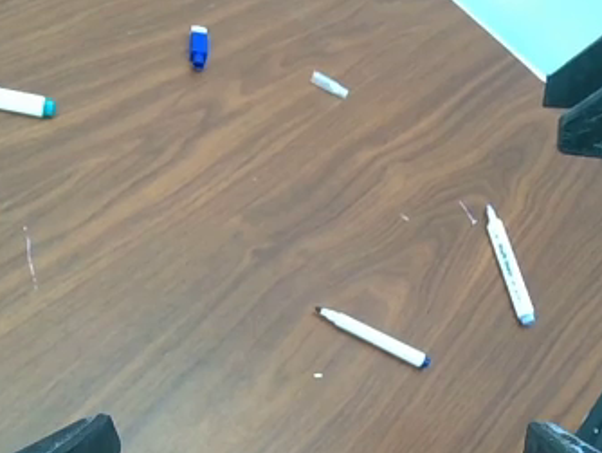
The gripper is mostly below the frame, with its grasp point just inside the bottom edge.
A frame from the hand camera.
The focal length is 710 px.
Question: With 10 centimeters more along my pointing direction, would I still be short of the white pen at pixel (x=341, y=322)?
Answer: yes

